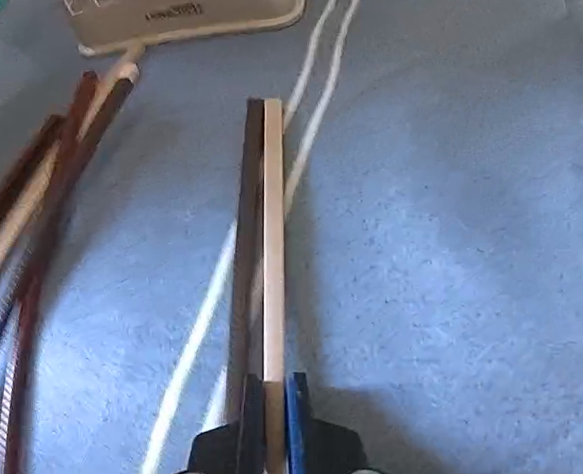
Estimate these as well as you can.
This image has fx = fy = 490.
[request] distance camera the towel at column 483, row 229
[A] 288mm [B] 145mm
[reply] [B] 145mm
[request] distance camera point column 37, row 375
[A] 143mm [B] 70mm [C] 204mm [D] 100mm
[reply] [A] 143mm
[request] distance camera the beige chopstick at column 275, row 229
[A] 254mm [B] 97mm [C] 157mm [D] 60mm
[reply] [C] 157mm
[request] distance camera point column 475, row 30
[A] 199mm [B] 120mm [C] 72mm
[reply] [A] 199mm
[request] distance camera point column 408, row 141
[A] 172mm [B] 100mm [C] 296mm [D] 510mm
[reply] [A] 172mm
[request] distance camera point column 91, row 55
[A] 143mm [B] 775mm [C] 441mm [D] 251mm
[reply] [D] 251mm
